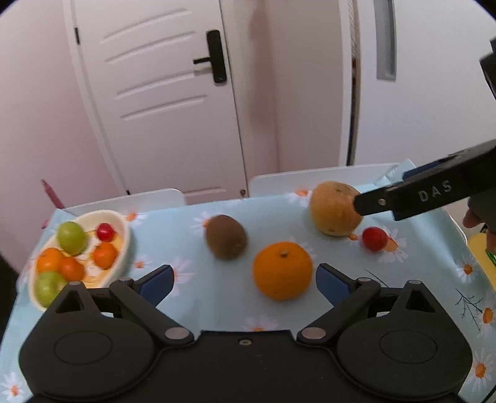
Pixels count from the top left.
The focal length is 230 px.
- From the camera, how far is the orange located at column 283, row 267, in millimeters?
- 205 millimeters or so.
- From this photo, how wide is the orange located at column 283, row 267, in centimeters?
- roughly 5.9 centimeters
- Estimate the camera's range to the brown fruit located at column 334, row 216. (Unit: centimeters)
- I'd say 25.0 centimeters.
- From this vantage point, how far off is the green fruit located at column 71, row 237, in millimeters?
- I'd say 280 millimeters.
